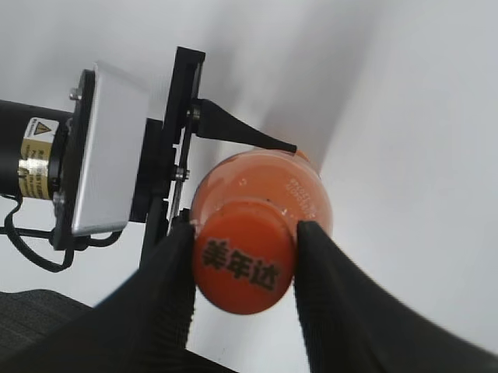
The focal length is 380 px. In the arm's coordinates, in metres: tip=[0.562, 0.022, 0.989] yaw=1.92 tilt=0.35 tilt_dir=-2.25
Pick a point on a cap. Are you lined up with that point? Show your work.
Cap: at (243, 265)
Going straight down, the gripper lands at: (247, 252)
Error right in the picture ≈ 0.002 m
Error up in the picture ≈ 0.002 m
Picture right, in the arm's axes = (cos(yaw), sin(yaw)) = (cos(1.92), sin(1.92)) = (-0.342, 0.940)
Picture up, in the arm's axes = (-sin(yaw), cos(yaw)) = (-0.940, -0.342)
Move = error right × picture right + error up × picture up = 0.002 × (-0.342, 0.940) + 0.002 × (-0.940, -0.342) = (-0.003, 0.001) m
New position = tip + move = (0.562, 0.022) + (-0.003, 0.001) = (0.559, 0.023) m
Length of the move = √((-0.003)² + 0.001²) = 0.003 m
Lined up (within 0.02 m)? 0.003 < 0.02, so yes
